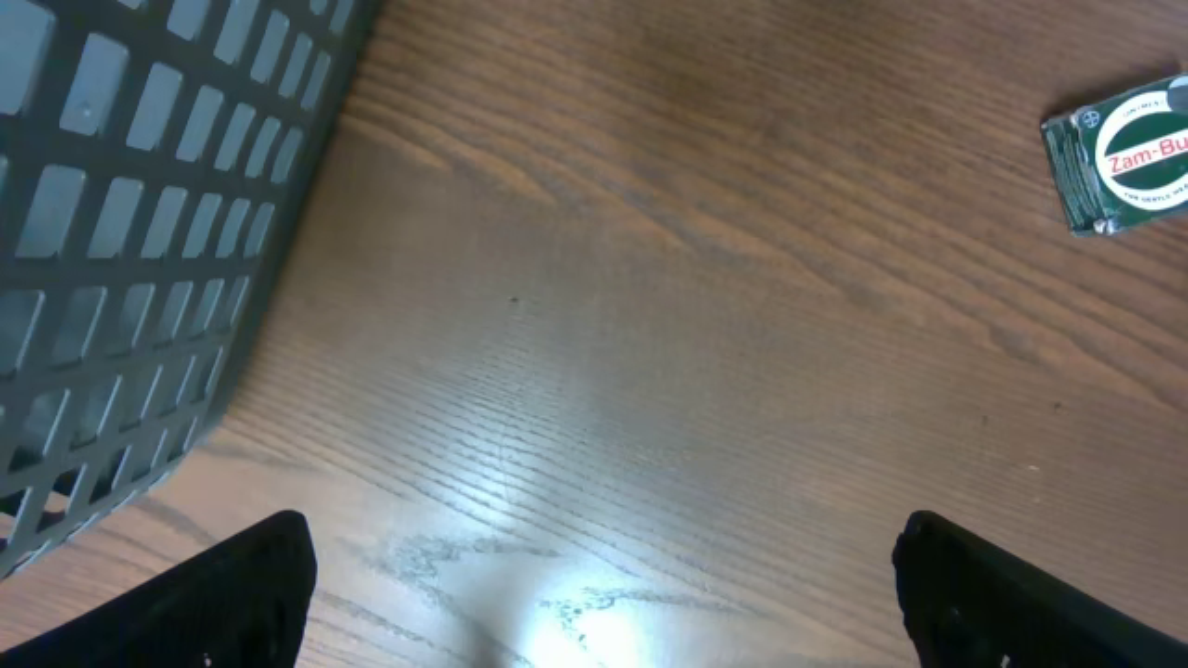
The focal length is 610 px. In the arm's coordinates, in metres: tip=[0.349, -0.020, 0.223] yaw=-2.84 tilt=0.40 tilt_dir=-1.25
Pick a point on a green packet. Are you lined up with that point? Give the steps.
Green packet: pixel (1116, 141)
Where the gripper would land: (601, 372)
Gap right in the image ~ 0.244 m
Gap up in the image ~ 0.119 m
Image right, in the arm's axes = (cos(yaw), sin(yaw)) = (cos(-2.84), sin(-2.84)) = (-0.955, -0.297)
Image up, in the arm's axes = (-sin(yaw), cos(yaw)) = (0.297, -0.955)
Move = gap right * image right + gap up * image up = 0.244 * (-0.955, -0.297) + 0.119 * (0.297, -0.955) = (-0.198, -0.186) m
Goal = tip + move = (0.349, -0.020) + (-0.198, -0.186) = (0.151, -0.206) m
Distance to move = sqrt((-0.198)**2 + (-0.186)**2) = 0.272 m
Lined up (within 0.02 m)? 0.272 >= 0.02, so no
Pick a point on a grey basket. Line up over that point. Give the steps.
Grey basket: pixel (171, 95)
Where the gripper would land: (601, 372)
Gap right in the image ~ -0.132 m
Gap up in the image ~ 0.101 m
Image right, in the arm's axes = (cos(yaw), sin(yaw)) = (cos(-2.84), sin(-2.84)) = (-0.955, -0.297)
Image up, in the arm's axes = (-sin(yaw), cos(yaw)) = (0.297, -0.955)
Move = gap right * image right + gap up * image up = -0.132 * (-0.955, -0.297) + 0.101 * (0.297, -0.955) = (0.156, -0.057) m
Goal = tip + move = (0.349, -0.020) + (0.156, -0.057) = (0.505, -0.077) m
Distance to move = sqrt(0.156**2 + (-0.057)**2) = 0.166 m
Lined up already (within 0.02 m)? 0.166 >= 0.02, so no
